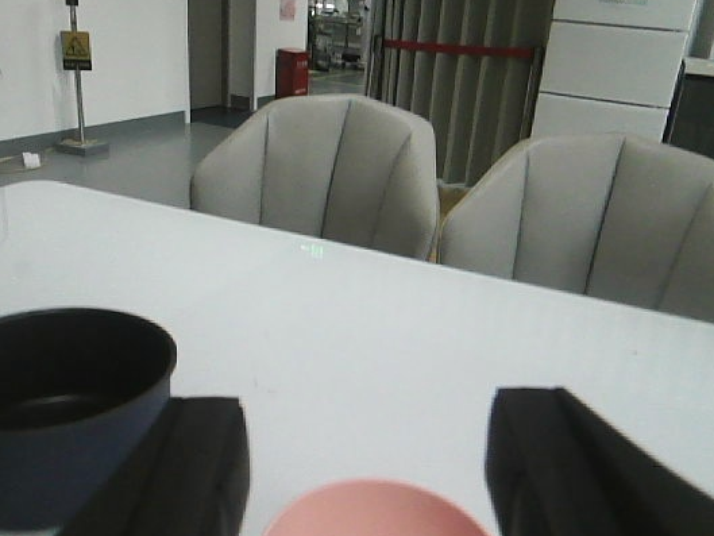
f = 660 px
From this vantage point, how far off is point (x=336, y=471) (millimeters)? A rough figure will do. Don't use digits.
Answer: Five hundred fifteen millimetres
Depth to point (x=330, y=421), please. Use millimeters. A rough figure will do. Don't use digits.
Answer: Five hundred seventy-six millimetres
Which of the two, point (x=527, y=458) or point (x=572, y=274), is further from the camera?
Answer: Point (x=572, y=274)
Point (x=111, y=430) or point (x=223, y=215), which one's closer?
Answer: Point (x=111, y=430)
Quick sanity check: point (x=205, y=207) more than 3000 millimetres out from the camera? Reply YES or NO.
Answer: NO
